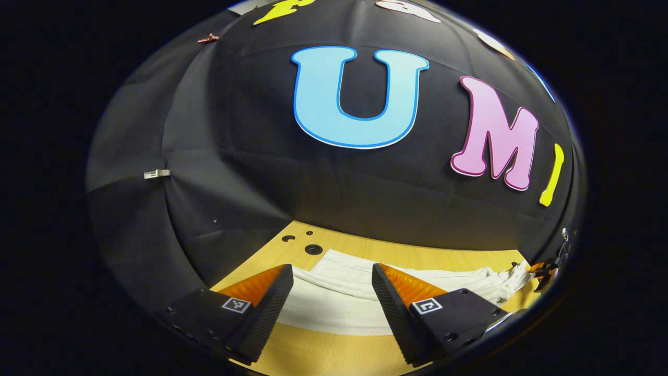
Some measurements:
the spot at pixel (201, 213) to the spot at pixel (425, 128) straight line (inches): 30.1
the spot at pixel (315, 167) range from camera (inches): 17.7
the spot at pixel (443, 187) distance from the spot at pixel (465, 181) (inches): 2.8
the spot at pixel (465, 181) depth (inches): 13.3
the spot at pixel (331, 264) distance to camera (inches): 16.7
